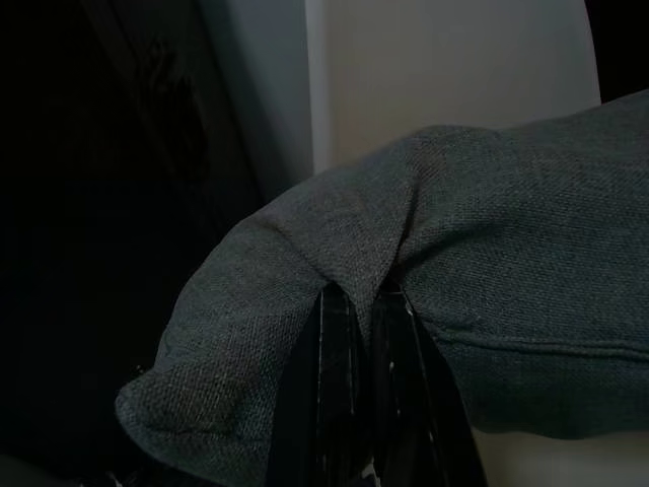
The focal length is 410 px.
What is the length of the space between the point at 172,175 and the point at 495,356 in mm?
272

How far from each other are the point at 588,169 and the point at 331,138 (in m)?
0.278

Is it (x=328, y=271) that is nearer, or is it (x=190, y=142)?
(x=328, y=271)

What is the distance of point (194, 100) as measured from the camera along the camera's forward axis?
0.381 metres

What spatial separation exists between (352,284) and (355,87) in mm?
302

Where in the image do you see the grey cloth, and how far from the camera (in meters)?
(486,304), 0.100 meters

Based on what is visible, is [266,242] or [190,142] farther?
[190,142]

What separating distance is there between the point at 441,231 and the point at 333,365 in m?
0.045

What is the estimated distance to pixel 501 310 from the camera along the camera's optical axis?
0.328 ft

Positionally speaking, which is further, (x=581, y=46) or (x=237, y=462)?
(x=581, y=46)

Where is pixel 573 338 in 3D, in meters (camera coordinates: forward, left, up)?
(0.098, -0.059, -0.024)

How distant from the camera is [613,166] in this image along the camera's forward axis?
108 millimetres

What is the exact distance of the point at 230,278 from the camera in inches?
4.38

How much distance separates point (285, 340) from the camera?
0.097 metres

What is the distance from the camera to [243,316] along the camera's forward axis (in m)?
0.098

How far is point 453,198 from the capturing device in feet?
0.344

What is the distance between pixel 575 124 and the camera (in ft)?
0.463

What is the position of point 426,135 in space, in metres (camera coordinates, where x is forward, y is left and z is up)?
(0.124, -0.029, 0.032)
